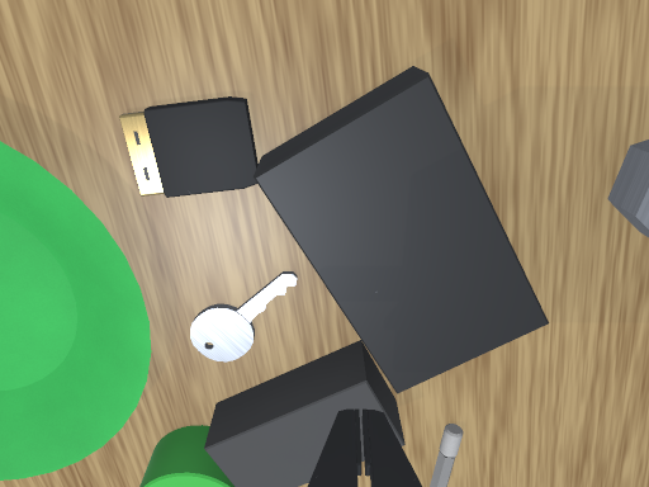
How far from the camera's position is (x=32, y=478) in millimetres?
264

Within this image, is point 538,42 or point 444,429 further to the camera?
point 444,429

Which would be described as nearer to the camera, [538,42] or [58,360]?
[538,42]

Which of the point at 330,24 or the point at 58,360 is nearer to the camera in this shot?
the point at 330,24

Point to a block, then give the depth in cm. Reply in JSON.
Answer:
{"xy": [295, 419], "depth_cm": 21.2}

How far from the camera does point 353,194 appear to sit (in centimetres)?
17.3

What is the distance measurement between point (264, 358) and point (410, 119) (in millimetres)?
130

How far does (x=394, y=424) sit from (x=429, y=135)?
0.406 feet

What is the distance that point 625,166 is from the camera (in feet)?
0.65

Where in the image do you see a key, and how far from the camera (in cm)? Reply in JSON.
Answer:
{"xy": [235, 322], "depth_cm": 22.4}

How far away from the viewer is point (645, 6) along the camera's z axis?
0.18 metres

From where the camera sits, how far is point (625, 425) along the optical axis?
10.00 inches

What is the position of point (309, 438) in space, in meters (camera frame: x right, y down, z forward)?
(-0.006, 0.082, 0.216)

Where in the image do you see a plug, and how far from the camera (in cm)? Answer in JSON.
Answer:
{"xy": [192, 147], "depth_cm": 18.9}

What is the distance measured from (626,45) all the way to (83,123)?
0.20 meters

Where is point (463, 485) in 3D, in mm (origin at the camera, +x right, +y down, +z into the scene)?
(73, 127, 269)

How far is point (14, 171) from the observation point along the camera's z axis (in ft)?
0.59

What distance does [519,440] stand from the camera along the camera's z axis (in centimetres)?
25.7

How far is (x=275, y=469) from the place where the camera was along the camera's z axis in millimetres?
223

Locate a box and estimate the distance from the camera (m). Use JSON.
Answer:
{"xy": [402, 231], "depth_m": 0.178}
